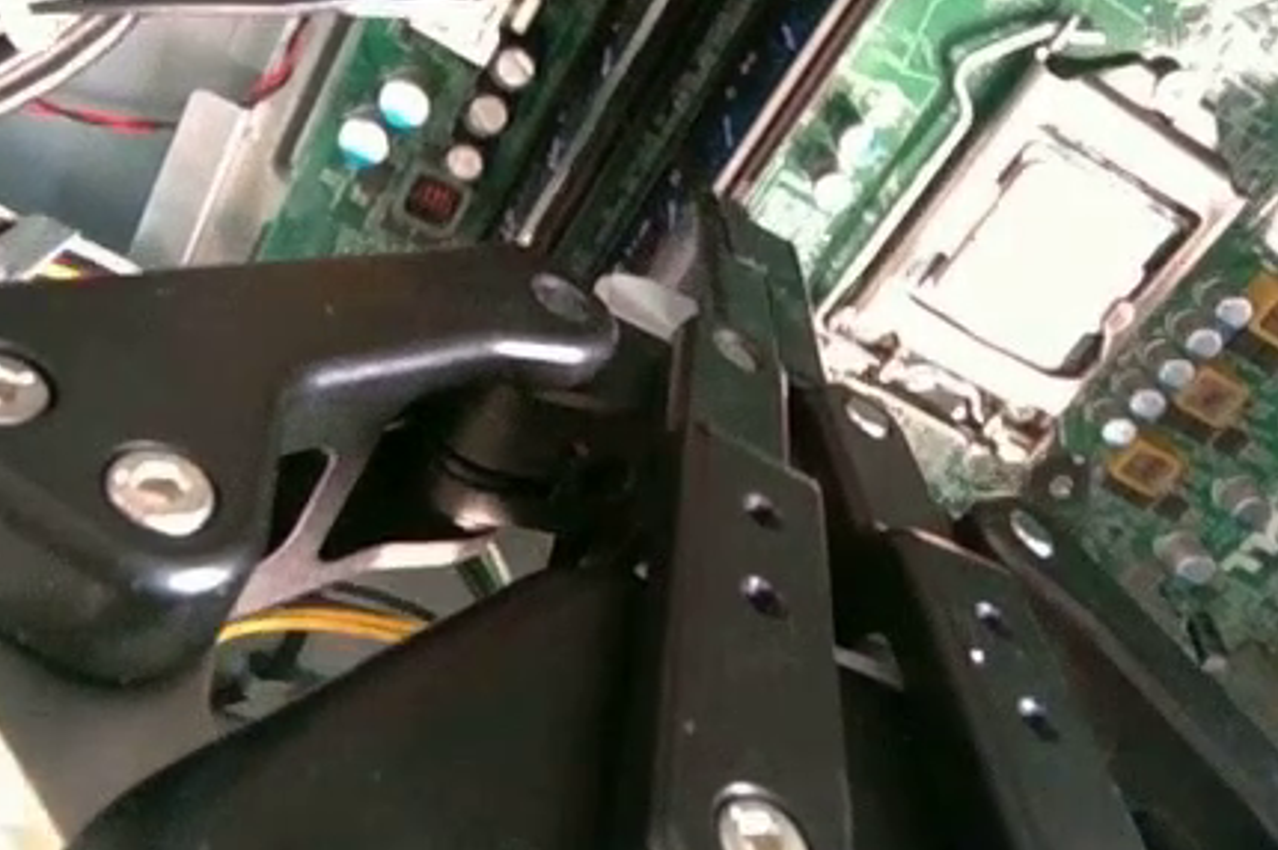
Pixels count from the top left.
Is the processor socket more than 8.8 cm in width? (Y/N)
N

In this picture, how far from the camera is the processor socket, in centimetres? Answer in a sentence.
The z-distance from the camera to the processor socket is 19.7 cm.

